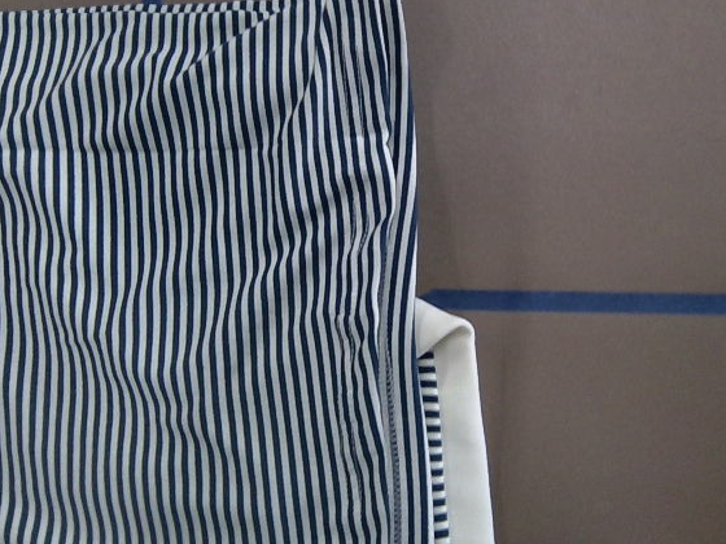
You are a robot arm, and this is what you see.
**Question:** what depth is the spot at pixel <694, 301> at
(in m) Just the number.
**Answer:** 0.266

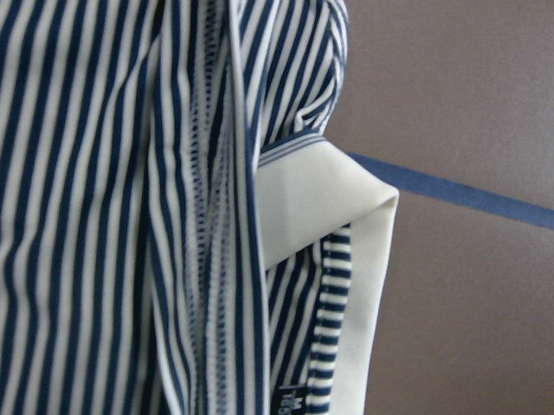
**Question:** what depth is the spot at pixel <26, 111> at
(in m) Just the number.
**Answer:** 0.122

